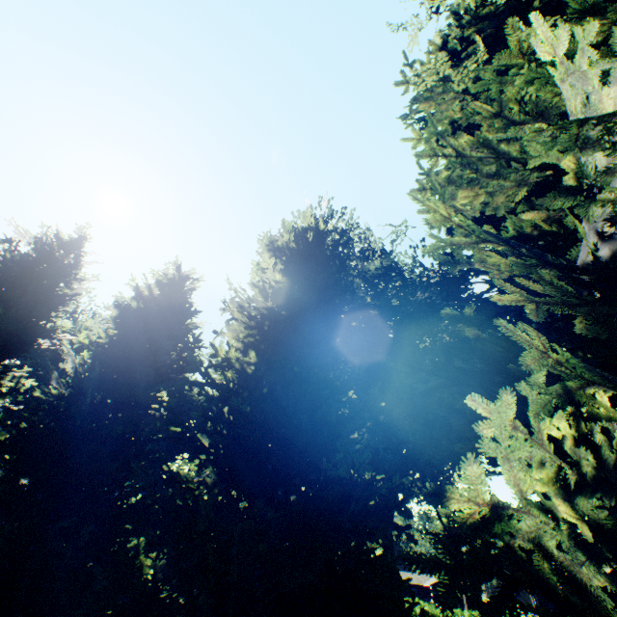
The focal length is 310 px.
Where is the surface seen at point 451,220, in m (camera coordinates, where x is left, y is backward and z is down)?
(-2.15, -4.64, -1.33)

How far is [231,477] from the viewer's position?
7.44 metres

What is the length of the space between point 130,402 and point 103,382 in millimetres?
1112

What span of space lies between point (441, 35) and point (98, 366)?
14.4 m

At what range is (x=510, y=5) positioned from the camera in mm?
8461

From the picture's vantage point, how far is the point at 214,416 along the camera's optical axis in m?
7.71

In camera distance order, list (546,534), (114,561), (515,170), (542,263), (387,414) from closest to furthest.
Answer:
(546,534) < (542,263) < (515,170) < (114,561) < (387,414)

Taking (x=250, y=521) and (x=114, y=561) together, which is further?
(x=114, y=561)

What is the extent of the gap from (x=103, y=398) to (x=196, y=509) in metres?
5.04

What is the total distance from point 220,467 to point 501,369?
6982 millimetres

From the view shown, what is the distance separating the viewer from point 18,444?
24.4 feet

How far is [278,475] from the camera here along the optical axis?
27.0 feet

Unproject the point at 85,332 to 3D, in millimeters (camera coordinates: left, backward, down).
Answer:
(7133, -9859, 755)

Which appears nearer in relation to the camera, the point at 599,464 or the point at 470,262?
the point at 599,464

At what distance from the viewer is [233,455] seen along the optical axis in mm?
7375

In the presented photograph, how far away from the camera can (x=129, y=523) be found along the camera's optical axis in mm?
7195

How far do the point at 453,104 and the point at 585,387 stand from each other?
34.4ft

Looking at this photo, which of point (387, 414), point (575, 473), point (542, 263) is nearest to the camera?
point (575, 473)

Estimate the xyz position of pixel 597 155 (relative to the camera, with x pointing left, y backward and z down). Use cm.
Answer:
(-336, -359, -178)

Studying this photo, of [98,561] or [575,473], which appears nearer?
[575,473]

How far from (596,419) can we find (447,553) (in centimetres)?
258

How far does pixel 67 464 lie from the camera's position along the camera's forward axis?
705cm

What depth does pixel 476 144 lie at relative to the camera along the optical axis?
21.2 feet
